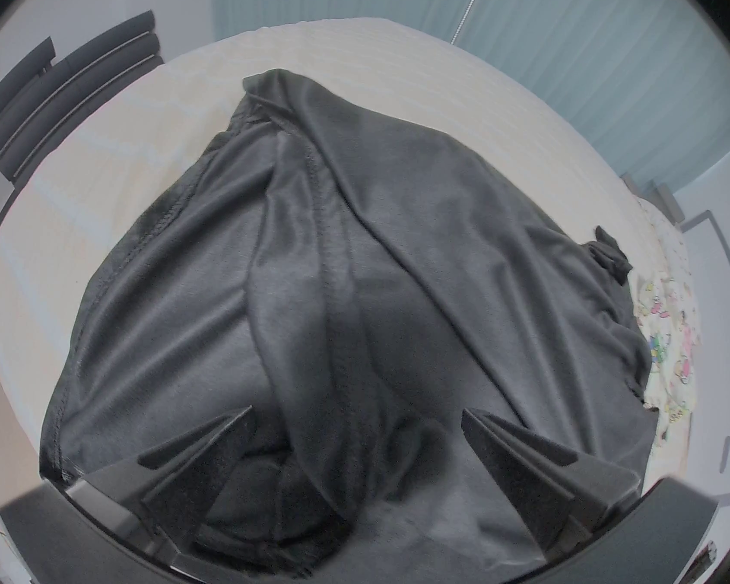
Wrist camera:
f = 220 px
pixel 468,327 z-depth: 132 mm.
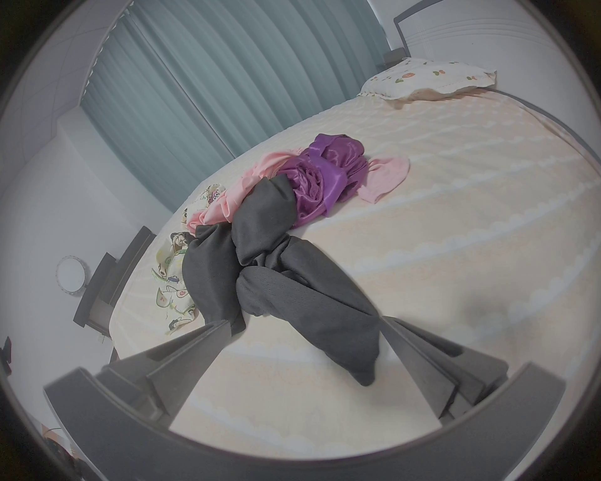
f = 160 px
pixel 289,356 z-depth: 126 mm.
